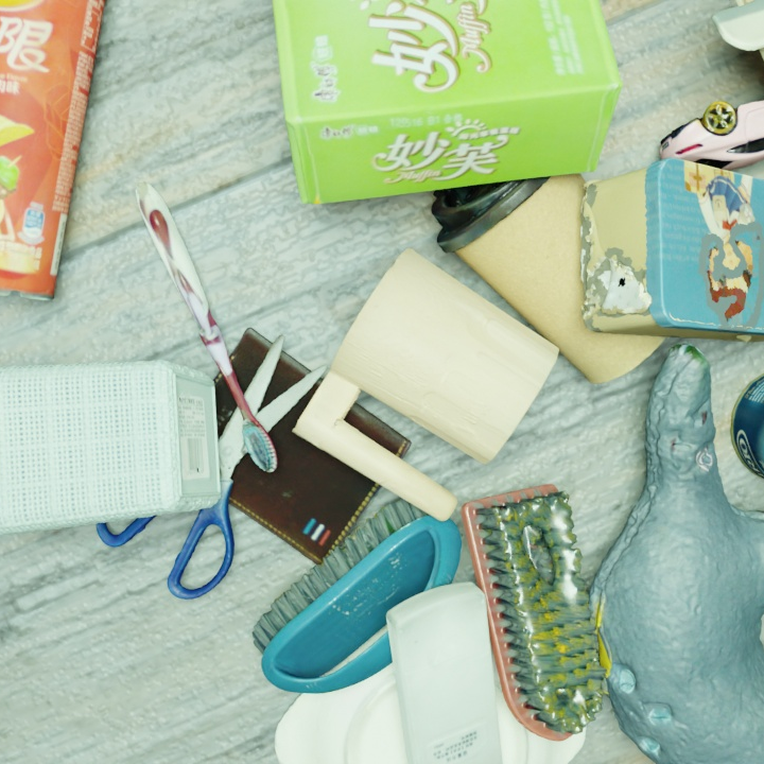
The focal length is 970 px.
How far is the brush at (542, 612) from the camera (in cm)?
57.5
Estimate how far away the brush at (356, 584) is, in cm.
57.1
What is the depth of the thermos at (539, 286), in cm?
56.0
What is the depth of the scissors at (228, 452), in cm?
57.7
